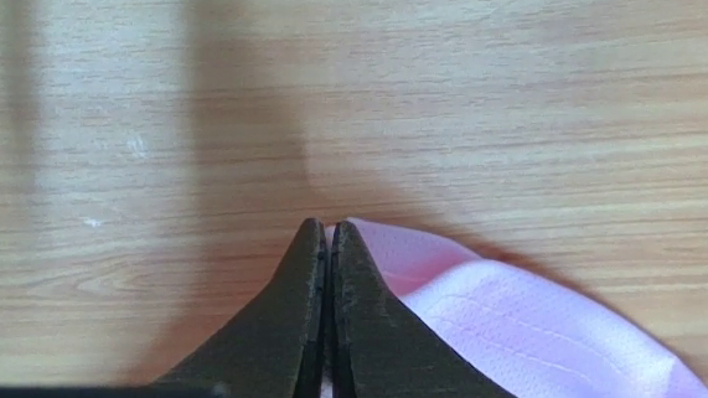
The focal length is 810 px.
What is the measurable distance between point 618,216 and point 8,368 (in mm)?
140

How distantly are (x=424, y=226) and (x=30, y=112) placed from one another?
0.277 ft

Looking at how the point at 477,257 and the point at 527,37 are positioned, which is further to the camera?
the point at 477,257

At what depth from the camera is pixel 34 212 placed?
0.163 metres

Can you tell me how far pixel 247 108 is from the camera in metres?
0.158

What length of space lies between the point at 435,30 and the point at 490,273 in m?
0.057

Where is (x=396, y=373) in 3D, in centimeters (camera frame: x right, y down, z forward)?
(0.4, 1.7, 8.1)

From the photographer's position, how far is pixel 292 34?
0.499 ft

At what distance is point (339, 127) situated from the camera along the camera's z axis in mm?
163

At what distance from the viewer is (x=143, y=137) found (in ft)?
0.519

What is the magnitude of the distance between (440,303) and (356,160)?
1.51 inches

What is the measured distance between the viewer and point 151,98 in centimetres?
15.5

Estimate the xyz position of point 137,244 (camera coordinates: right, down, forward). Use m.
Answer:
(-0.046, 0.009, 0.170)

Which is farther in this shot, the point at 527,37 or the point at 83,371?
the point at 83,371

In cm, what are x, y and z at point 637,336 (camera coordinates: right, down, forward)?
(6.8, 3.3, 19.7)

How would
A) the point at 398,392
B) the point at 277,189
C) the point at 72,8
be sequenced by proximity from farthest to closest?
the point at 277,189 > the point at 72,8 > the point at 398,392

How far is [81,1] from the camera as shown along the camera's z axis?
144 millimetres

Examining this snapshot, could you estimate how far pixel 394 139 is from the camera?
16.6 centimetres

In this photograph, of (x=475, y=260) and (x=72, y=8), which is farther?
(x=475, y=260)

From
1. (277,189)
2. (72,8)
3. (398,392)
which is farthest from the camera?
(277,189)

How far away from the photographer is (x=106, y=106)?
154 millimetres

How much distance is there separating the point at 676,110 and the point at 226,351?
0.123 meters

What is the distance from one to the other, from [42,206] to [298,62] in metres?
0.060
